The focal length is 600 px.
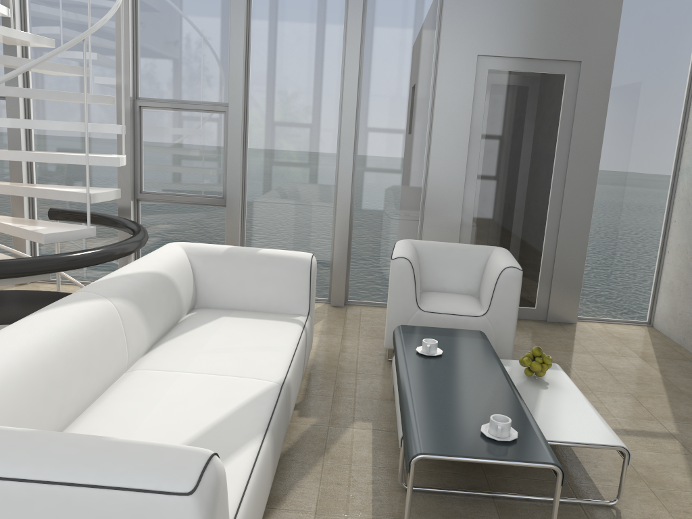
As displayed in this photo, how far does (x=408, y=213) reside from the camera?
5032 mm

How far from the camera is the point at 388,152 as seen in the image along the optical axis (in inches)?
194

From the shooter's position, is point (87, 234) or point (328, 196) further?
point (328, 196)

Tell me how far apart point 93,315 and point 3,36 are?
2.77m

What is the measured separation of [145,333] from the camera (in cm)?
276

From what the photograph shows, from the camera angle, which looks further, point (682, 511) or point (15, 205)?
point (15, 205)

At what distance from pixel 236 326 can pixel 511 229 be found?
267 centimetres

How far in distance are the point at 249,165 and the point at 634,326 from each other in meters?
3.51

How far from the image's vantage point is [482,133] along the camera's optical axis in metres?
4.80

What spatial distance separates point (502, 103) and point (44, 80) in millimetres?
3739

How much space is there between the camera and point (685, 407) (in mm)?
3479

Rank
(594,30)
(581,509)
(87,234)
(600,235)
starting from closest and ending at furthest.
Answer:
(581,509) < (87,234) < (594,30) < (600,235)

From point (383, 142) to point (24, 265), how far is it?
113 inches

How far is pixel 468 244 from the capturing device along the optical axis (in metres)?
4.30

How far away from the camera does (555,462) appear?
2.02 meters

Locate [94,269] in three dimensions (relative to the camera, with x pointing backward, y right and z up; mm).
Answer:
(-5246, -2204, -86)

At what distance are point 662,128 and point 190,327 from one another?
400 cm

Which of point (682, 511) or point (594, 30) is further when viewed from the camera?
point (594, 30)

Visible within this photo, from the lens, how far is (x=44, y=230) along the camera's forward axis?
11.0 ft

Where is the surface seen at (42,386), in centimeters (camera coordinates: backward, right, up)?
(-191, -97, -40)

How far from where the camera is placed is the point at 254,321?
3315 mm

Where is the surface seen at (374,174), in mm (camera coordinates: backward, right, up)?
(-4979, 233, 710)

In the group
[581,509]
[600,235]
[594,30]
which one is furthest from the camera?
[600,235]
